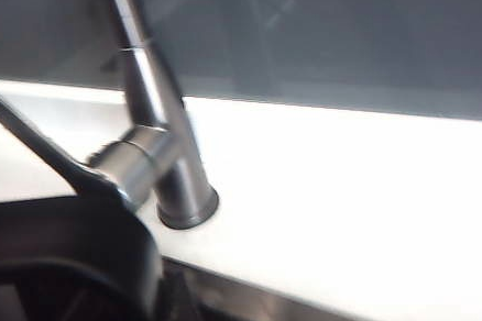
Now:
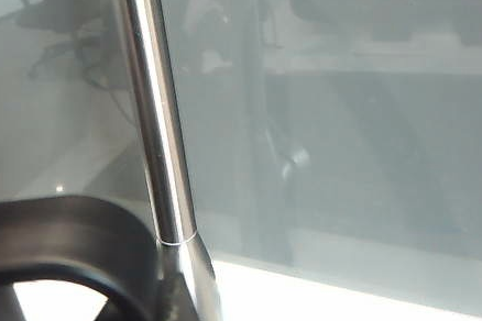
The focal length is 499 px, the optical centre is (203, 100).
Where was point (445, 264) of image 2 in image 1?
[399, 67]
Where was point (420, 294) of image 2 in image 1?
[380, 104]
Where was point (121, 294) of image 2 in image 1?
on the gripper
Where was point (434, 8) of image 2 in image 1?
out of view
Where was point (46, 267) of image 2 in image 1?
on the gripper
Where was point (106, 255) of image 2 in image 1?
on the gripper
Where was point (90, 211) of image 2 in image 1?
on the gripper
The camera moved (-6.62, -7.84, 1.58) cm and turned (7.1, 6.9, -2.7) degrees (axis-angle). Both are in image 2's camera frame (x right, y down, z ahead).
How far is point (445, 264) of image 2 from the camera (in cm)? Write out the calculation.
Same point in image 1: (399, 67)
Lens distortion: small
Corrected for the turn = (399, 67) rotated by (-7.1, -6.9, 2.7) degrees = (332, 137)
Disparity in y = 137 - 264 = -127 px
Pixels from centre = 137 - 100 = 37 px
Depth = (focal length * move down - pixels from centre * move ahead) / disparity = (499 * (-7.84) - 37 * 1.58) / (-127) = (-3912.16 - 58.46) / (-127) = -3970.62 / (-127) = 31.3 cm
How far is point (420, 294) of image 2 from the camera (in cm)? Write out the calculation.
Same point in image 1: (380, 104)
Lens distortion: small
Corrected for the turn = (380, 104) rotated by (-7.1, -6.9, 2.7) degrees = (314, 172)
Disparity in y = 172 - 294 = -122 px
Pixels from centre = 172 - 100 = 72 px
Depth = (focal length * move down - pixels from centre * move ahead) / disparity = (499 * (-7.84) - 72 * 1.58) / (-122) = (-3912.16 - 113.76) / (-122) = -4025.92 / (-122) = 33.0 cm
